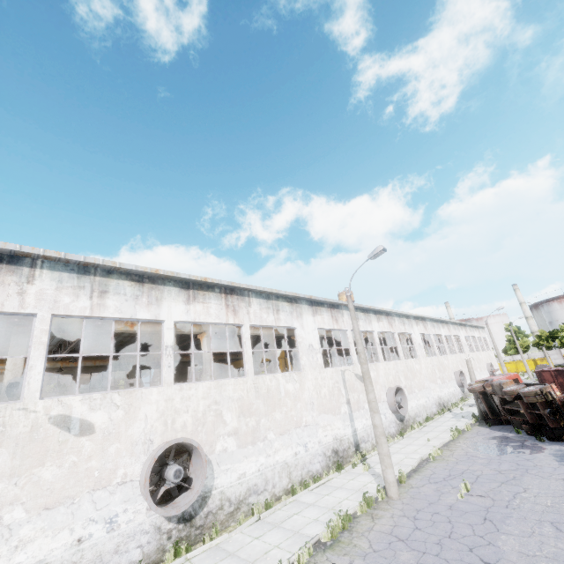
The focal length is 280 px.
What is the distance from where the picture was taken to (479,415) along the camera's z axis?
896 inches

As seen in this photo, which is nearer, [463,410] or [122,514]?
[122,514]

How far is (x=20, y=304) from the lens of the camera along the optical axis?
8.81 meters

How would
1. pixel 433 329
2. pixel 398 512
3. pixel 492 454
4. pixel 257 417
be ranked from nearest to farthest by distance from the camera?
pixel 398 512
pixel 257 417
pixel 492 454
pixel 433 329

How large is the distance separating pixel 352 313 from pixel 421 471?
328 inches

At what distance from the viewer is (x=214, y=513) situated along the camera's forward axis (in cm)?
1066

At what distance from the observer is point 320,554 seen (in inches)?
326

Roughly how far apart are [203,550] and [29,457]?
6.19 metres

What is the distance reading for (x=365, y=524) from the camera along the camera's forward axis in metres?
9.63

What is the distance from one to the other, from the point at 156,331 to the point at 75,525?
25.5 ft

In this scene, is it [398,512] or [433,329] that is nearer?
[398,512]

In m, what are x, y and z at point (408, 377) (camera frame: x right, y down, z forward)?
(11.50, 8.69, 25.64)

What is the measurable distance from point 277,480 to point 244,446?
2.43 metres

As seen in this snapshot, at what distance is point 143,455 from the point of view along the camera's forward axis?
9.72m

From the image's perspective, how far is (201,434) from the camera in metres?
11.3

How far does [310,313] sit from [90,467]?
13310 mm

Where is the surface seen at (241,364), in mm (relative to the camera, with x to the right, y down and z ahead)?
(-3794, 7629, 26109)

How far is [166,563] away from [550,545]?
11.0 m

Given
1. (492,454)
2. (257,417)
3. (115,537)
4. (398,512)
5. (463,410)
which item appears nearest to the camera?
(115,537)

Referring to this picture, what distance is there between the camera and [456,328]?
1658 inches

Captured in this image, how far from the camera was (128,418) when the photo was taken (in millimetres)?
9773

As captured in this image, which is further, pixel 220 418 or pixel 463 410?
pixel 463 410

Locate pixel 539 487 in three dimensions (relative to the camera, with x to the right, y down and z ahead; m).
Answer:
(9.55, 7.62, 10.45)
